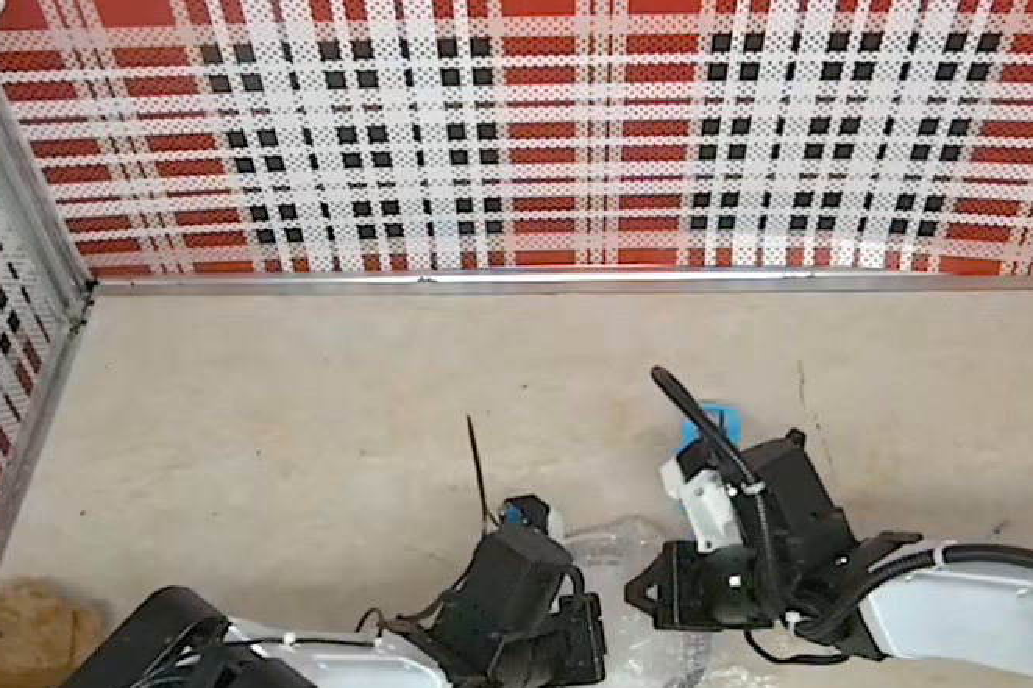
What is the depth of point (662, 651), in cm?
93.2
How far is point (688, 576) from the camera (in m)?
0.86
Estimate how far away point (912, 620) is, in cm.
67.0
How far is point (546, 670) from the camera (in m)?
0.83
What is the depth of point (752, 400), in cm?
113.3
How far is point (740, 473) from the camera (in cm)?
76.8
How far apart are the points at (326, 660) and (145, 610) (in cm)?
9.7
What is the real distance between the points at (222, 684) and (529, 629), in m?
0.28
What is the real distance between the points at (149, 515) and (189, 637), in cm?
57.4
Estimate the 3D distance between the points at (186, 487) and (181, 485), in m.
0.005
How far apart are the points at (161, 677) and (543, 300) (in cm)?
75.8
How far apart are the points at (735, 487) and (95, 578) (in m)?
0.59
